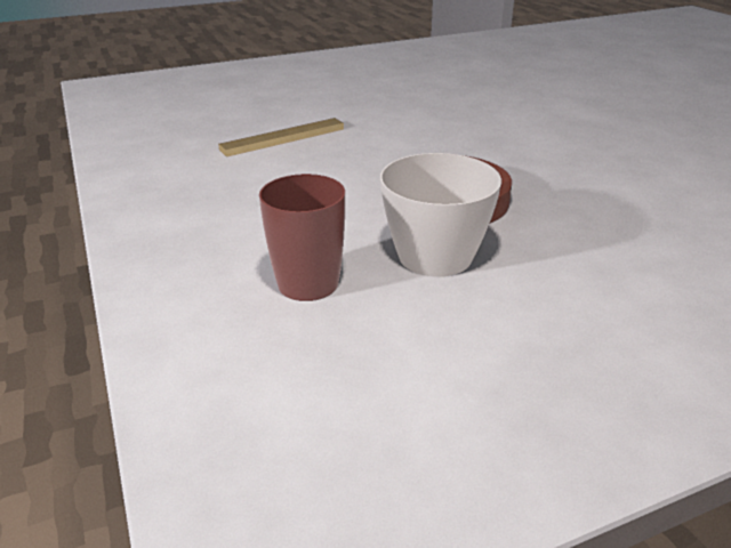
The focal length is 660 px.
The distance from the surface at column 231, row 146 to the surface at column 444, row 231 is 33.3 cm.
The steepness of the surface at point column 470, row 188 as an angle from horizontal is 79°.
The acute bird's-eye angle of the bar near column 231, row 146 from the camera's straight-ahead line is 58°.
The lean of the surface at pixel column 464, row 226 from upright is 10°.
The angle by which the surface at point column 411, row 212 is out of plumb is 7°.
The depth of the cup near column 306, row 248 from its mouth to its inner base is 7.4 cm.
